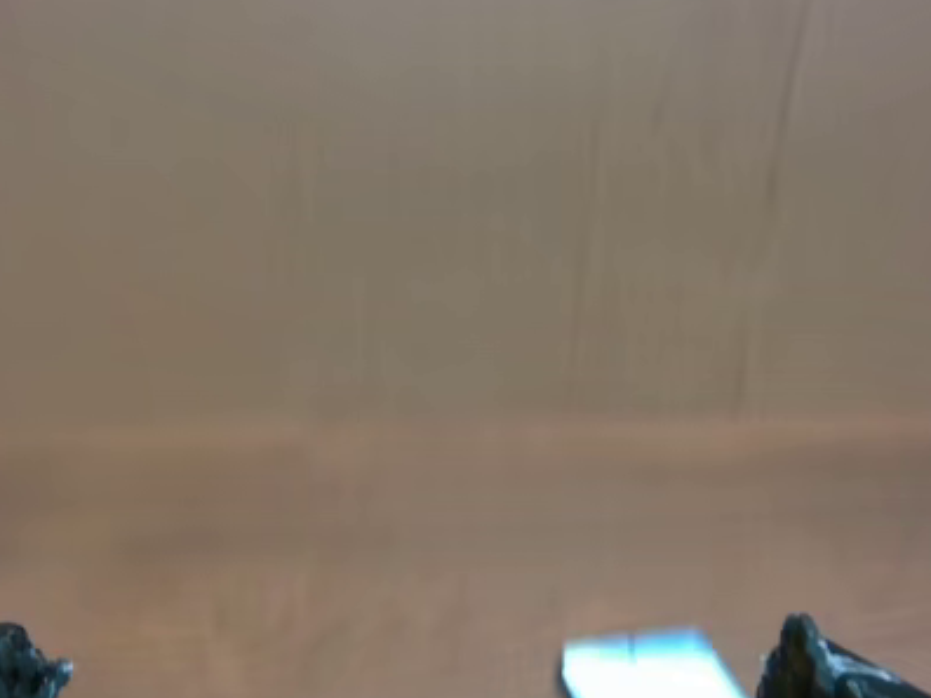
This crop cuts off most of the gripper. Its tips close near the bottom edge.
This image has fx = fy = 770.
in-hand camera vertical offset from the tool axis to the phone at x=654, y=692 (inches; positive means up) ... -7.6
the phone at x=654, y=692 sideways correction (inches; use signs: + is right) ... 4.2
forward gap from the gripper tips along the gripper's axis to the phone at x=654, y=692 (inches) ... 6.8
